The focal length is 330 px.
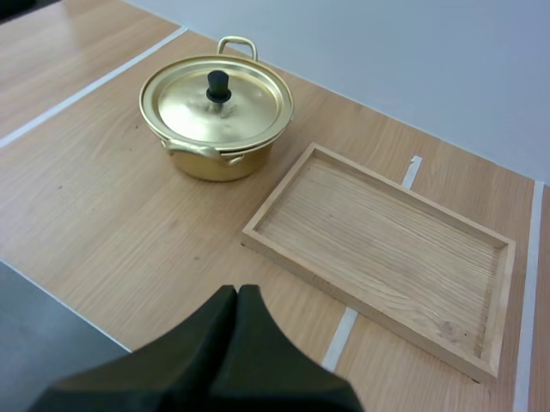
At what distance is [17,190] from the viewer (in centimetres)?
36.5

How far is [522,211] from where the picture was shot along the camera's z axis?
0.433 meters

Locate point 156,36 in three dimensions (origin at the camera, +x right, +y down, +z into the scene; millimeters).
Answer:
(-208, -299, 569)

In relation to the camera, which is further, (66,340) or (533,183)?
(533,183)

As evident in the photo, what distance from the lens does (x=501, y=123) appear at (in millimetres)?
442

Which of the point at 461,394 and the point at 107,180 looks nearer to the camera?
the point at 461,394

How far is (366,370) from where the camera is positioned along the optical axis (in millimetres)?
300

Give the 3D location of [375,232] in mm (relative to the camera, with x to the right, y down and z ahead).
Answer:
(112, 26, 378)

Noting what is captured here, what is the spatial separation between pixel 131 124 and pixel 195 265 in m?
0.228

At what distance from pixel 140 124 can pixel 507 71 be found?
1.527 feet

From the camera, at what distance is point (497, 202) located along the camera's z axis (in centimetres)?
43.7

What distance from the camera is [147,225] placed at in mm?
359

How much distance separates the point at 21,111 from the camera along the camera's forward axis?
433mm

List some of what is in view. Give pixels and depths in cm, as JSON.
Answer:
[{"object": "pot", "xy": [216, 112], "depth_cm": 36.2}, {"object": "bare tray", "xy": [387, 245], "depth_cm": 37.0}]

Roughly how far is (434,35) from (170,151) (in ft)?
1.144

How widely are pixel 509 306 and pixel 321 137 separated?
0.301 m

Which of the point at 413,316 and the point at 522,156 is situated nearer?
the point at 413,316

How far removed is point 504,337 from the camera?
13.09 inches
